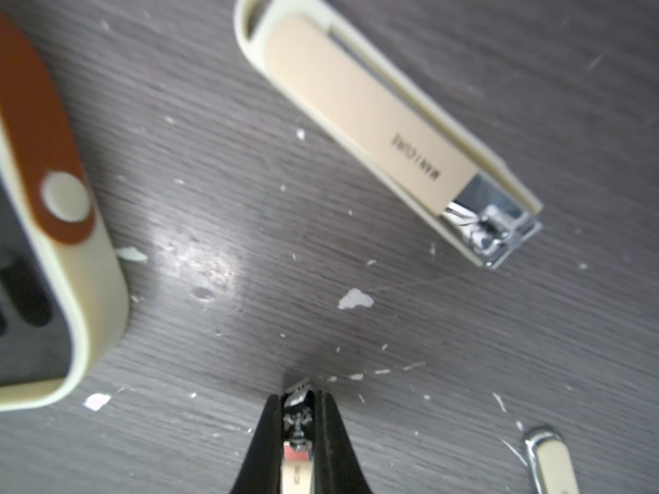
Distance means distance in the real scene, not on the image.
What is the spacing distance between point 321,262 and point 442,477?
0.10m

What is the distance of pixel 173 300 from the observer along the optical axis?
88mm

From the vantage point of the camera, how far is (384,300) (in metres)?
0.09

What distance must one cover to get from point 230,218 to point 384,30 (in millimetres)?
60

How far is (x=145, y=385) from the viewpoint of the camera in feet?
0.32

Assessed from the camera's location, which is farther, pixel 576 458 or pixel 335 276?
pixel 576 458

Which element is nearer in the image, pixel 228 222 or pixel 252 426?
pixel 228 222

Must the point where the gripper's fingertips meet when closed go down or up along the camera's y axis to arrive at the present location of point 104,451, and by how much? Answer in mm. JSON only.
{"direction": "down", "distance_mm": 28}

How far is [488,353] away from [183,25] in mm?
126

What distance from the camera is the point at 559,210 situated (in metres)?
0.08

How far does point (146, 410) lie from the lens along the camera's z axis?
3.97 inches

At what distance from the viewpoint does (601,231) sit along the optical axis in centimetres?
8.6

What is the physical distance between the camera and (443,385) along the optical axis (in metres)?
0.10

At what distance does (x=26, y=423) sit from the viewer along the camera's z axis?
10.1 centimetres

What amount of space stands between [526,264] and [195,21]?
0.11 m

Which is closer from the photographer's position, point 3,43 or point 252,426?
point 3,43

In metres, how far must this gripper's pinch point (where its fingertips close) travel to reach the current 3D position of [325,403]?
0.01

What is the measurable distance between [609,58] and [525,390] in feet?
0.31

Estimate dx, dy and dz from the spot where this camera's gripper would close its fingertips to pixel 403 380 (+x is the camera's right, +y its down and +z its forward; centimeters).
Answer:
(3.3, -0.7, 0.5)

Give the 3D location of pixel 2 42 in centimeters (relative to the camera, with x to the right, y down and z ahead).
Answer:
(-7.6, -4.4, 5.8)

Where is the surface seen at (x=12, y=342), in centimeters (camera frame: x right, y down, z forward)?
(-9.6, 2.7, 7.5)

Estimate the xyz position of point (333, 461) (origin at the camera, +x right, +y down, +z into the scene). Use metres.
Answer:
(0.001, 0.047, 0.064)

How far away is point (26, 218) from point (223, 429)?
0.09m

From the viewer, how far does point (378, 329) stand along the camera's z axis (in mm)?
93

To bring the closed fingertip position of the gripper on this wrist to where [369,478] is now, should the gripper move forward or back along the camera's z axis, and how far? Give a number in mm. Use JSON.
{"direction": "forward", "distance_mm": 19}
